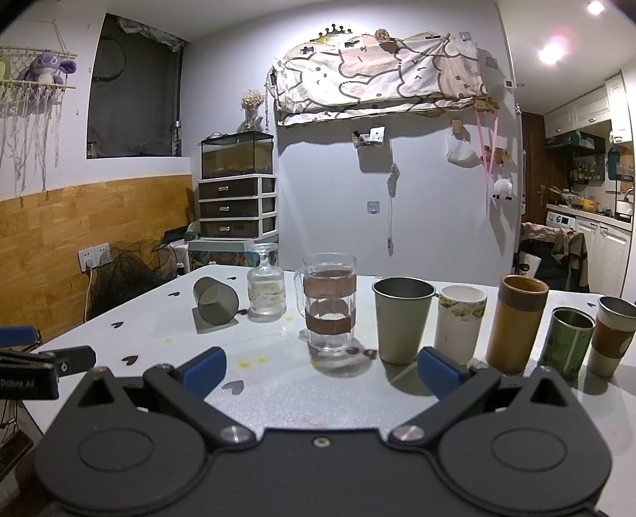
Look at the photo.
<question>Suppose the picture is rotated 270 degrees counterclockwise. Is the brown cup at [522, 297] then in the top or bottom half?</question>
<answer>bottom</answer>
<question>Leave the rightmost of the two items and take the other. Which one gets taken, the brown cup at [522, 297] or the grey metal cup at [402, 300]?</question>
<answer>the grey metal cup</answer>
